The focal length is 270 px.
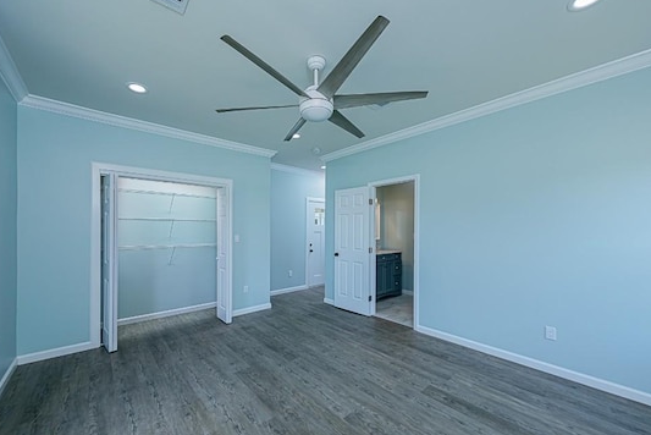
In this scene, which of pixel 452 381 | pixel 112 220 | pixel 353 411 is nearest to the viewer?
pixel 353 411

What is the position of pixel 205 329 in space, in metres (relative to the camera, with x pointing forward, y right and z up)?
(3.71, -1.70, -1.59)

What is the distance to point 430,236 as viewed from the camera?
3724mm

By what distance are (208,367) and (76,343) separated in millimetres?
1654

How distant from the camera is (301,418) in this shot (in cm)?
197

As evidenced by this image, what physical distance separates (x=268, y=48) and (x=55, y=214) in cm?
292

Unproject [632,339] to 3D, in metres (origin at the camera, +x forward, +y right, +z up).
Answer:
(2.34, 2.54, -1.02)

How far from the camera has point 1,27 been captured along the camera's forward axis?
189 centimetres

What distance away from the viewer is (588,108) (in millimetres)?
2652

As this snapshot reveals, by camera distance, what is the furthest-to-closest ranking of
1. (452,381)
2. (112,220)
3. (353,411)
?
(112,220) → (452,381) → (353,411)

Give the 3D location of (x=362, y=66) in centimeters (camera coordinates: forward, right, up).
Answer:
(241, 30, 126)

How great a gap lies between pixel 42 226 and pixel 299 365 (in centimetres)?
313

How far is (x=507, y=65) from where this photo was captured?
248cm

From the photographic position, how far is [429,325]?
3.64 meters

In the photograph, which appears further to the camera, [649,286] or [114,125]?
[114,125]

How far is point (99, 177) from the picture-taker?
125 inches

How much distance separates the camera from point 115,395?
2178 millimetres

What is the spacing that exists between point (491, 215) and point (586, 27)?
1722mm

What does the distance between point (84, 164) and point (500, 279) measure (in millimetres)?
4905

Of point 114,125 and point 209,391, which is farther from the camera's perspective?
point 114,125

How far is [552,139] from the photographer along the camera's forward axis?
9.26ft

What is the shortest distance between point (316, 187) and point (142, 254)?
386 centimetres
